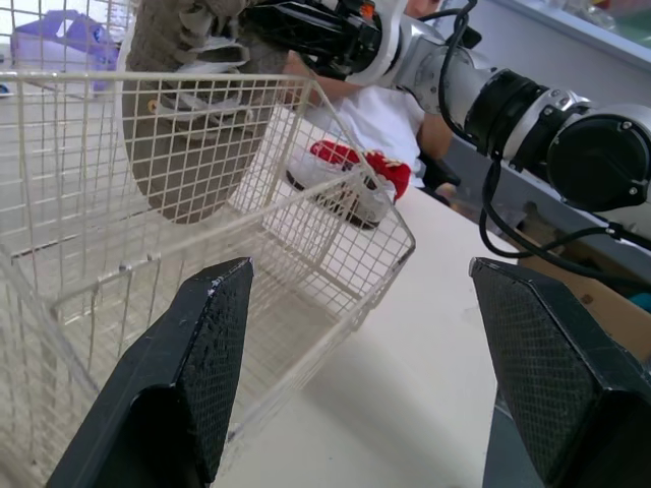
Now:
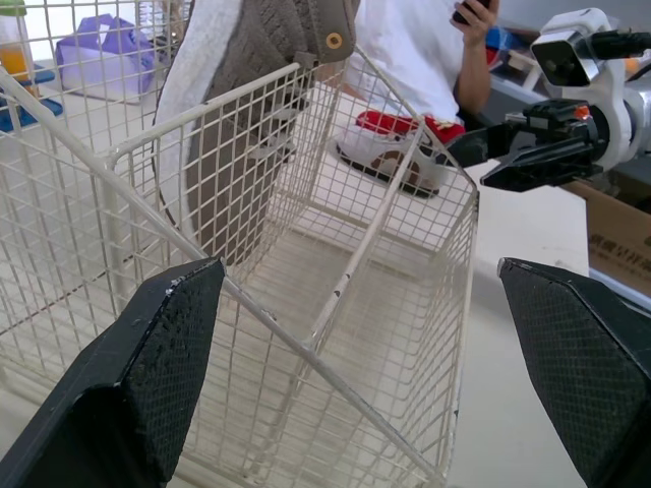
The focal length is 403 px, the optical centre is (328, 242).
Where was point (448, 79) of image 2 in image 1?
[412, 125]
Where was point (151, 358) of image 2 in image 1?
on the gripper
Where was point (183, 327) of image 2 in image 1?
on the gripper
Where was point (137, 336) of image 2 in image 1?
on the gripper
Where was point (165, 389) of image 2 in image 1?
on the gripper
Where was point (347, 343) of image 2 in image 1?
[255, 359]
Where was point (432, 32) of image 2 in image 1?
hidden
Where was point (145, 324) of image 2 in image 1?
on the gripper
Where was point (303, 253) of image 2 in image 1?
hidden
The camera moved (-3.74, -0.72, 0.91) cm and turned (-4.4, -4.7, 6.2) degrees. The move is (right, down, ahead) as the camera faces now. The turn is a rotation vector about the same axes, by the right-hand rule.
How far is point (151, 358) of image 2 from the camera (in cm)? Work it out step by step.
Same point in image 1: it moves with the camera, so can't triangulate
Depth by eye ≈ 6.2 cm
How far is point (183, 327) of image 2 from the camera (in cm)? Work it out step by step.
Same point in image 1: it moves with the camera, so can't triangulate
Depth by eye ≈ 7.4 cm
